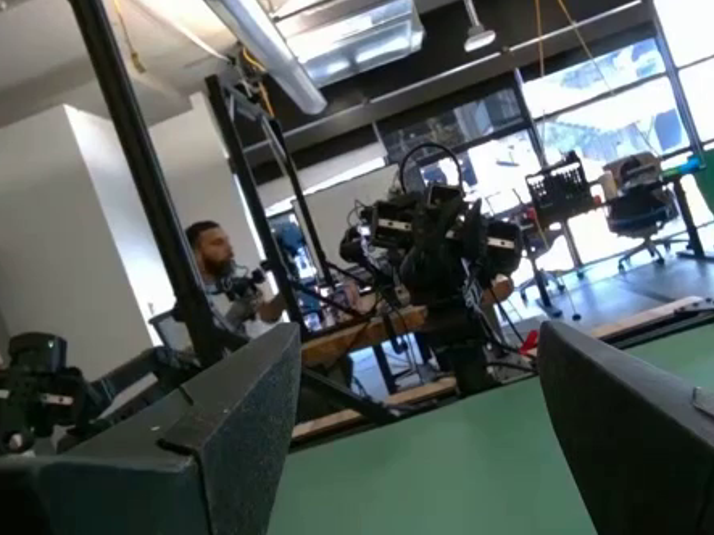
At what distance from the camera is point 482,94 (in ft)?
14.69

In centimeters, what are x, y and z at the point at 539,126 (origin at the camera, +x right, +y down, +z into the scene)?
(155.0, -119.8, 440.7)

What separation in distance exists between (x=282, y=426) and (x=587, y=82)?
494.2cm

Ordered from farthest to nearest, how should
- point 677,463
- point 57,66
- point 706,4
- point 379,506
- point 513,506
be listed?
point 706,4
point 57,66
point 379,506
point 513,506
point 677,463

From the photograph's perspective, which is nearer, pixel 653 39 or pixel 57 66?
pixel 57 66

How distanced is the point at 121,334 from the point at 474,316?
3.33 meters

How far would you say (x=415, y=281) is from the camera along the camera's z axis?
2.277ft

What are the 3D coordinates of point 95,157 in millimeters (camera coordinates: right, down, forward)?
(-1774, -752, 3671)

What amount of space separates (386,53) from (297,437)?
400.1 cm

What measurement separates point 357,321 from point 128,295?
302.5cm

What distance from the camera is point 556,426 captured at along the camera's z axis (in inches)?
3.88

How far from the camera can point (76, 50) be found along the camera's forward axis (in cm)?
327.5

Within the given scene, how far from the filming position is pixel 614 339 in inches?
28.99

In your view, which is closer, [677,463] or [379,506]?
[677,463]

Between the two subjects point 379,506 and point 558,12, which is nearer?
point 379,506

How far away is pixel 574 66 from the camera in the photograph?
4.35 m

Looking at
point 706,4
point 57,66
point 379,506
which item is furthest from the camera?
point 706,4

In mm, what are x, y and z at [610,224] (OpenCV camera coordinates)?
(1797, -303, 3653)

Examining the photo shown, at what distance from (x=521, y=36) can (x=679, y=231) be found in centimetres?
206.3

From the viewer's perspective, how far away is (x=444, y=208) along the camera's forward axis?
0.61 metres

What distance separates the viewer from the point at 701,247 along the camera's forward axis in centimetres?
351.1

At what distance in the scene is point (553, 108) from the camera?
172.70 inches
